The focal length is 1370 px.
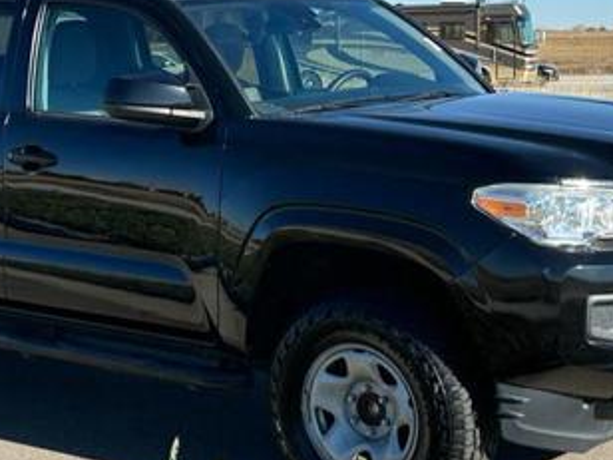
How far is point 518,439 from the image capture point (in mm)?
4629

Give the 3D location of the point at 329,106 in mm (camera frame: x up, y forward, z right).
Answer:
(485, 5404, 89)

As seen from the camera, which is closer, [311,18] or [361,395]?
[361,395]

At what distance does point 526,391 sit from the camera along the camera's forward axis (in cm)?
459

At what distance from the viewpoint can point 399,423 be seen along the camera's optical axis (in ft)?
15.8

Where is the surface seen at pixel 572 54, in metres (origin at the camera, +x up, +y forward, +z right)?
(9.32, 73.95, 14.10)

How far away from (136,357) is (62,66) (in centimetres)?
129

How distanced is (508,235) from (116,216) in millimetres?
1653

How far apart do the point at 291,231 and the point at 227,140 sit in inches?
18.4

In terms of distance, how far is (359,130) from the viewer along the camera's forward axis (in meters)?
4.91

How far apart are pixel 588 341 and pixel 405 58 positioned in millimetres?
2026

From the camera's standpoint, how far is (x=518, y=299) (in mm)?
4485

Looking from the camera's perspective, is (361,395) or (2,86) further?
(2,86)

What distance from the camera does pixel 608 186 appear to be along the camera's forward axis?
4520 millimetres

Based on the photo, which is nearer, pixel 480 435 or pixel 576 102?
pixel 480 435

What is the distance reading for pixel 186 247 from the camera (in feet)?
17.1

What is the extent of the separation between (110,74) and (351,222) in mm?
1469

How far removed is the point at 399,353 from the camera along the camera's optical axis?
4690mm

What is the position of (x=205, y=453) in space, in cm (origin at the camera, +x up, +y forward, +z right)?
(-93, 572, -42)

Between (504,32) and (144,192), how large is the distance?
115ft

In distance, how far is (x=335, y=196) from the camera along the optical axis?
4.81 m
